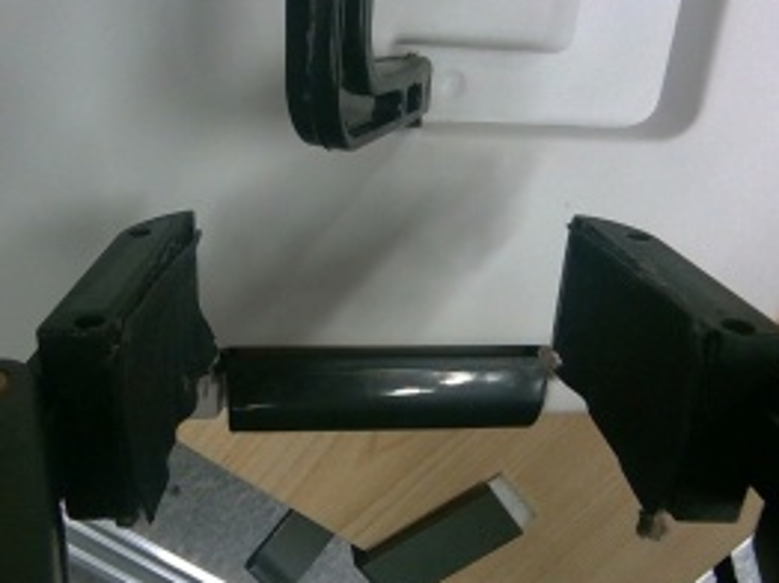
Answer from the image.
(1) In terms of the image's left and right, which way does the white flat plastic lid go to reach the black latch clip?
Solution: right
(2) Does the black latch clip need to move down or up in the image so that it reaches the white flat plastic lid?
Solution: up
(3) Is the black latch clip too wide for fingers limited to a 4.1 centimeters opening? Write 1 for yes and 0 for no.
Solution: 0
